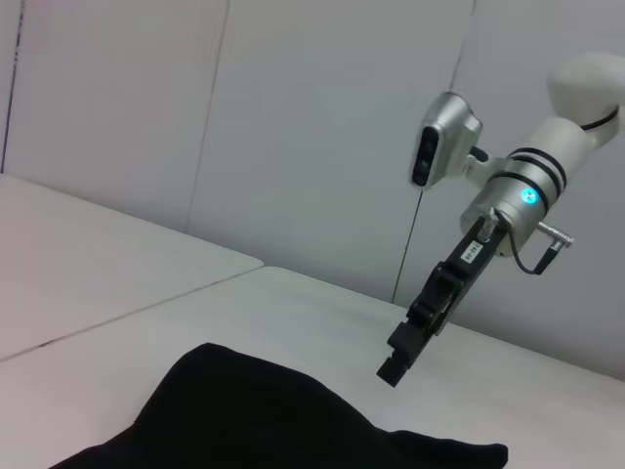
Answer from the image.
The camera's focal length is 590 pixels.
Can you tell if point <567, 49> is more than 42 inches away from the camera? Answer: No
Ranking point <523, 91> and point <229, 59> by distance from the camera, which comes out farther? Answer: Point <229, 59>
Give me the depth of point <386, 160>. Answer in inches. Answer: Approximately 34.3 inches
